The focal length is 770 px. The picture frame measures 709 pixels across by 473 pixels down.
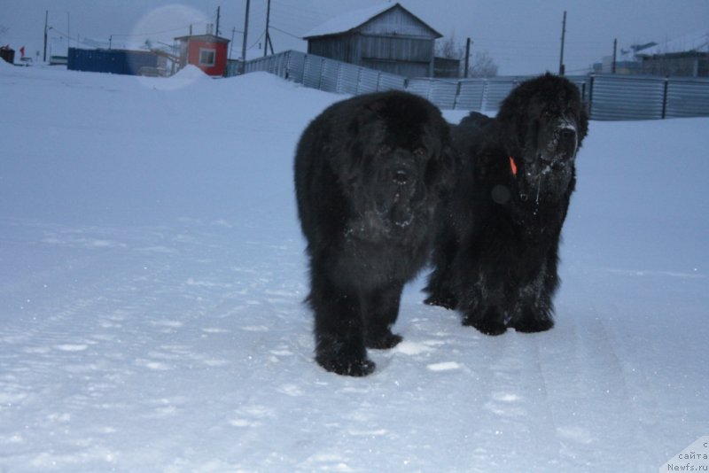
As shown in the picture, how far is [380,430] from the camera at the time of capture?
125 inches

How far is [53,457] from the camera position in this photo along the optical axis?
2.70m

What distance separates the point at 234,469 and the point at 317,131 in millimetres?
2384

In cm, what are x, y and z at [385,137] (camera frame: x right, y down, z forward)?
(16, -51, 395)

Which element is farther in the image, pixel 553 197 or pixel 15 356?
pixel 553 197

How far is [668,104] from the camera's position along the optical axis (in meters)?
23.6

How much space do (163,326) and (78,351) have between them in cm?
69

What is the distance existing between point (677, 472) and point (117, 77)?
3384 cm

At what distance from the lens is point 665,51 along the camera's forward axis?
5491cm

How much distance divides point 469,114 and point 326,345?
2.79 meters

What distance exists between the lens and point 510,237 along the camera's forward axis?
4941mm

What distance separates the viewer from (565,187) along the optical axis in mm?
4840

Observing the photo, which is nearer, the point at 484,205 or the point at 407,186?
the point at 407,186

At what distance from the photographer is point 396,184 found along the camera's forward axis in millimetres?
3930

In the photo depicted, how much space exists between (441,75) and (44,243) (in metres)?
45.5

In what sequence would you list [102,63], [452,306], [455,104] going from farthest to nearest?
[102,63] → [455,104] → [452,306]

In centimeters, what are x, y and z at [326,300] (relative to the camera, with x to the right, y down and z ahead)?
(-15, 34, 410)

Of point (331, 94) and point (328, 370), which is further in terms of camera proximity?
point (331, 94)

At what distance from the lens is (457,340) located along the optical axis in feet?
15.6

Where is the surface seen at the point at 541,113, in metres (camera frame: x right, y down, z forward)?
(1.15, -0.75, 4.70)

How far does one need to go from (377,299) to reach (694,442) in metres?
1.89

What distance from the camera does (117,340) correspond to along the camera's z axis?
13.4ft

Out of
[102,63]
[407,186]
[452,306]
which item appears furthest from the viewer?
[102,63]
